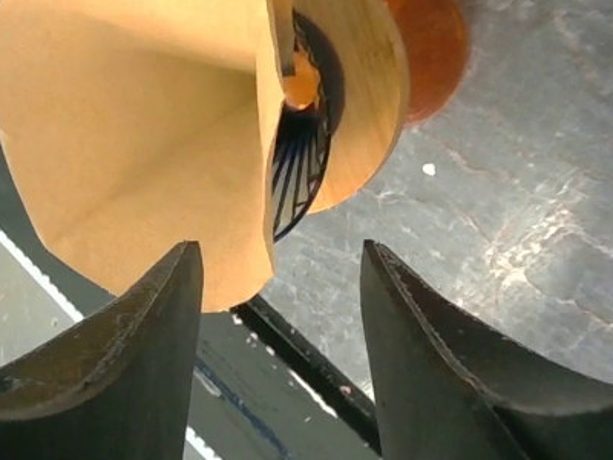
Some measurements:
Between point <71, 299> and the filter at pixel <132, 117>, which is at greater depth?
Point <71, 299>
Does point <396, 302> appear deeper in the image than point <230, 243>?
No
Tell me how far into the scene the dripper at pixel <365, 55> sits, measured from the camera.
0.223 m
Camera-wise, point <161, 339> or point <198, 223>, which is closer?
Point <161, 339>
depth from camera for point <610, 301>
0.357 m
